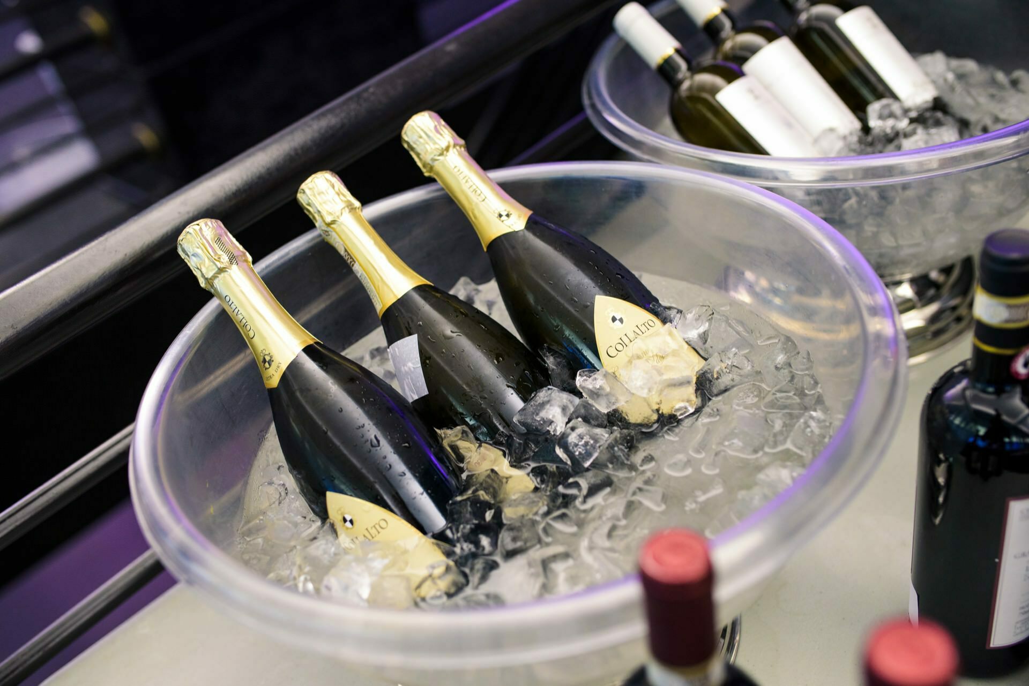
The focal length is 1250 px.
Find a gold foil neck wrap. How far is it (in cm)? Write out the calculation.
Position in the image: (356, 240)
Edges: (308, 178), (399, 297)
Apparent size = sqrt((399 - 308)**2 + (297 - 178)**2) = 150 px
Physical size ~ 9.6 cm
Distance from the camera = focal length * physical size / apparent size = 1250 * 9.6 / 150 = 80.0 cm
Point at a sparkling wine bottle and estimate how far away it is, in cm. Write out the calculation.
Position in the image: (329, 407)
Edges: (187, 228), (425, 530)
Apparent size = sqrt((425 - 187)**2 + (530 - 228)**2) = 385 px
Physical size ~ 23.7 cm
Distance from the camera = focal length * physical size / apparent size = 1250 * 23.7 / 385 = 76.9 cm
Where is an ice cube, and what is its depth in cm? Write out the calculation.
Position in the image: (546, 412)
Edges: (517, 426), (575, 397)
Apparent size = sqrt((575 - 517)**2 + (426 - 397)**2) = 65 px
Physical size ~ 3.8 cm
Distance from the camera = focal length * physical size / apparent size = 1250 * 3.8 / 65 = 73.1 cm
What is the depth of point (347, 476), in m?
0.765
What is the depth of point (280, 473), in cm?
77.7
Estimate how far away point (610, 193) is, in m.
0.838
